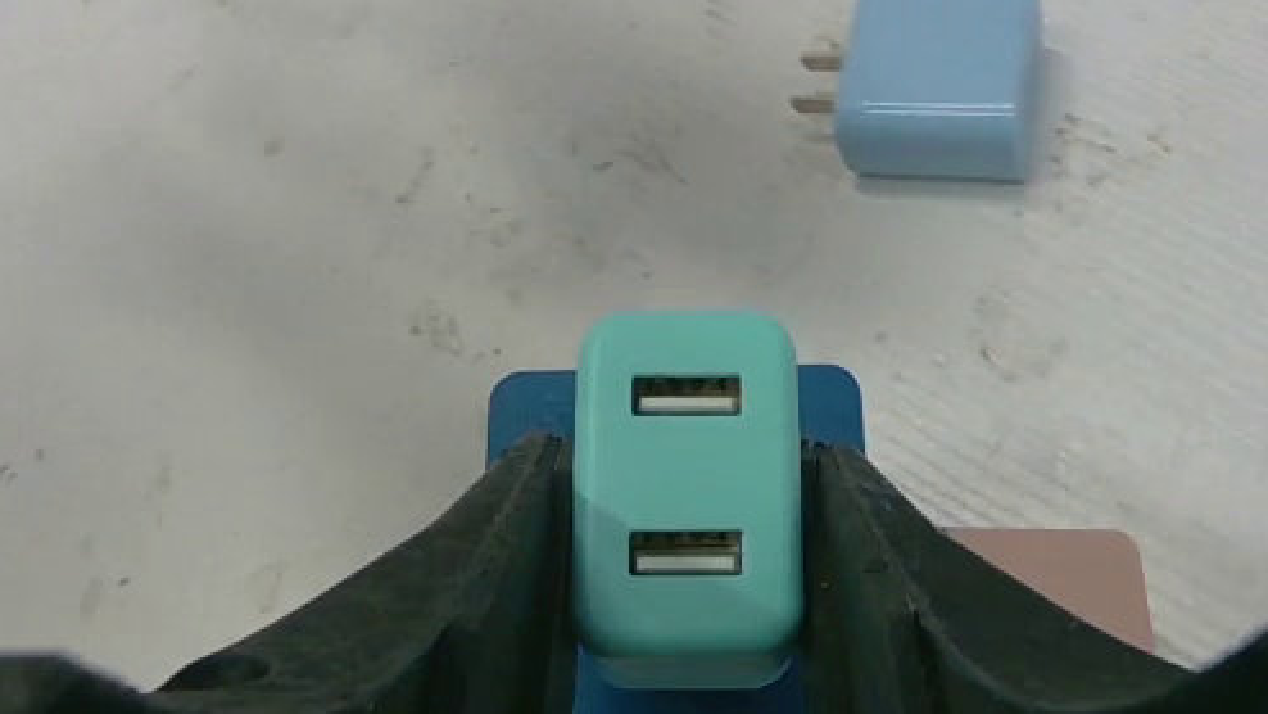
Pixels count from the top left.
Ranking the objects by how close they appear to the image's bottom edge, closest first, does the light blue plug at x=945, y=44 rank above the teal plug at x=689, y=563?
Answer:
No
Suppose the light blue plug at x=945, y=44 is centered in the frame; which way should the camera turn to center the teal plug at x=689, y=563 instead, right or left?
Answer:
Left
Copying the photo's arrangement of the teal plug at x=689, y=563 and the light blue plug at x=945, y=44 onto a shelf, which side would the teal plug at x=689, y=563 occupy, right or left?
Answer:
Left
If the camera may only move in a straight line, which of the light blue plug at x=945, y=44 or the teal plug at x=689, y=563 is the shorter trip to bump?
Answer:
The teal plug
